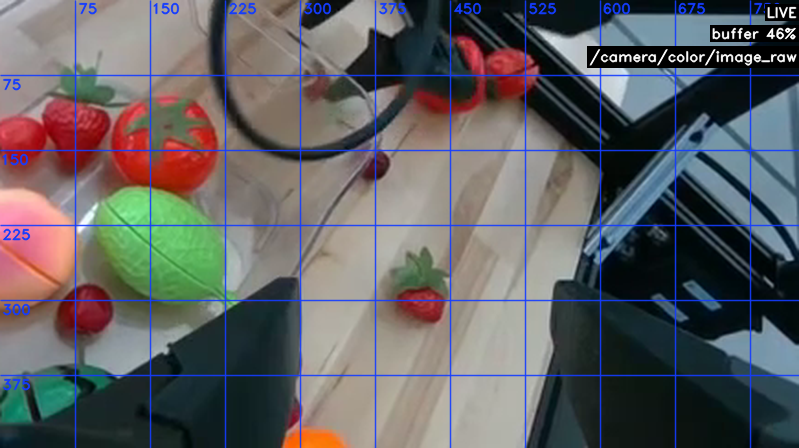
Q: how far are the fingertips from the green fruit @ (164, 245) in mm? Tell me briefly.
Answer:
The separation between the fingertips and the green fruit @ (164, 245) measures 202 millimeters.
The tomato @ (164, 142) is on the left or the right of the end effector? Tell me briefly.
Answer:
In this image, the tomato @ (164, 142) sits on the gripper's left.
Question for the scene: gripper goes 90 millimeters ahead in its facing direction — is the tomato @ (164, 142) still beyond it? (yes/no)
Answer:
yes
